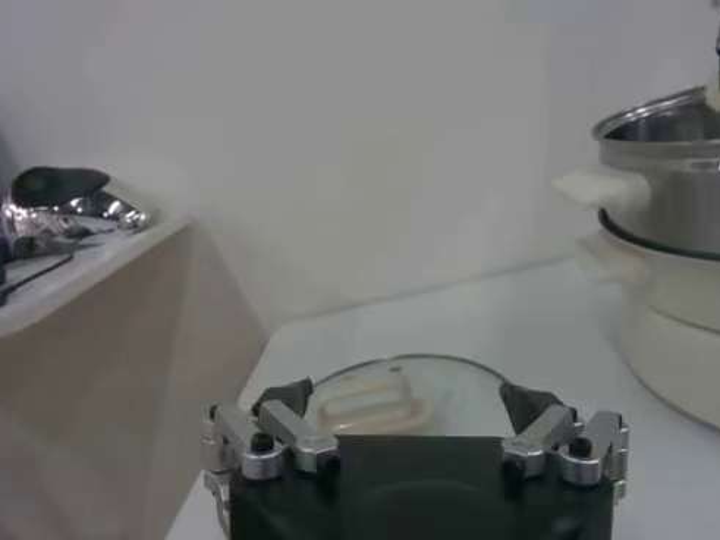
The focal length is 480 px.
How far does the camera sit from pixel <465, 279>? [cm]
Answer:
About 72.1 centimetres.
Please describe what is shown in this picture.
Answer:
A gripper with two open metal fingers faces a transparent lid with a cream handle on a white surface, with stacked silver and cream cookware to the right and shiny metallic items on a ledge to the left.
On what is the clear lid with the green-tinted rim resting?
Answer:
On the white surface
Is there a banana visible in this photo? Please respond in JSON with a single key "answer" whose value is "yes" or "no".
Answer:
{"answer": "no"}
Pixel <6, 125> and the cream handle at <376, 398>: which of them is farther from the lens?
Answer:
Pixel <6, 125>.
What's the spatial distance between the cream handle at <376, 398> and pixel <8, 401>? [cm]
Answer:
About 81.2 centimetres.
